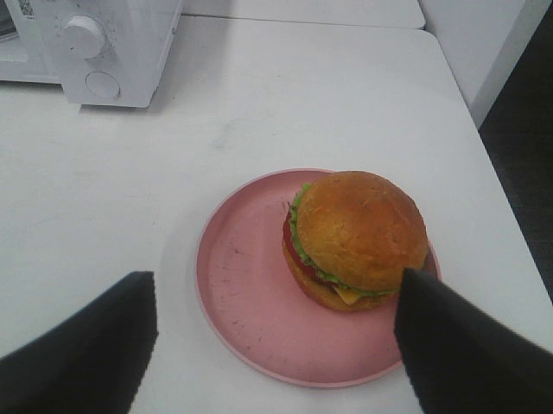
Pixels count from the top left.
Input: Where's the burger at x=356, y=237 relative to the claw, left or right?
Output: Right.
